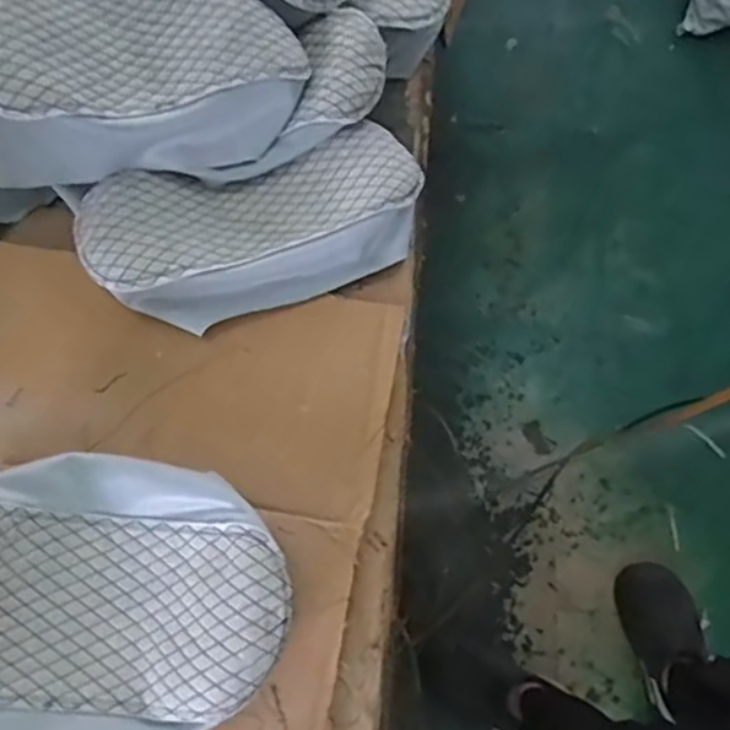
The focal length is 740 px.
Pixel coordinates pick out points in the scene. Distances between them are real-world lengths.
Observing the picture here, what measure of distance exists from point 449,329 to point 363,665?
37.31 inches

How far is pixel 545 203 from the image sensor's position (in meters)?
1.61

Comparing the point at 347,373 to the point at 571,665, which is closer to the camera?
the point at 347,373

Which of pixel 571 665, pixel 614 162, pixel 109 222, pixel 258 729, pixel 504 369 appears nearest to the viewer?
pixel 258 729

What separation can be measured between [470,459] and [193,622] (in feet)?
2.89

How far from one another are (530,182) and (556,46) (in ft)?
1.24

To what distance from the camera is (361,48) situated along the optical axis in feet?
2.40

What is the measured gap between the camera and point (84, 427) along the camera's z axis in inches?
25.78

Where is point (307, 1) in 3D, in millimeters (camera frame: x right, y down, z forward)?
(-58, -366, 745)

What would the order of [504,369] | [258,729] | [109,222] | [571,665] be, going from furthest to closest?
[504,369] → [571,665] → [109,222] → [258,729]

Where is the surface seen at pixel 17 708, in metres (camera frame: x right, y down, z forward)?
(-0.261, 0.258, 0.555)

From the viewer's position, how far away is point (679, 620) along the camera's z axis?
125.5cm

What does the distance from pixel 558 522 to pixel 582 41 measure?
1128 millimetres

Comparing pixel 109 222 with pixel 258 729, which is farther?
pixel 109 222

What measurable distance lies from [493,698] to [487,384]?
56.3 cm

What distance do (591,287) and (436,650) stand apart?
2.544ft

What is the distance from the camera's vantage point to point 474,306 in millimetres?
1502

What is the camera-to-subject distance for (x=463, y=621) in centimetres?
129.7

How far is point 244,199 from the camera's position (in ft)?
2.37

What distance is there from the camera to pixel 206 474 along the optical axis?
0.62 metres

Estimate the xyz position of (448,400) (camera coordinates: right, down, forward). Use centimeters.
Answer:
(16.2, 6.9, 144.1)

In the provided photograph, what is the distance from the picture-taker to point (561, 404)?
4.723 feet

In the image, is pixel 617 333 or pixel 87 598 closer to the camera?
pixel 87 598
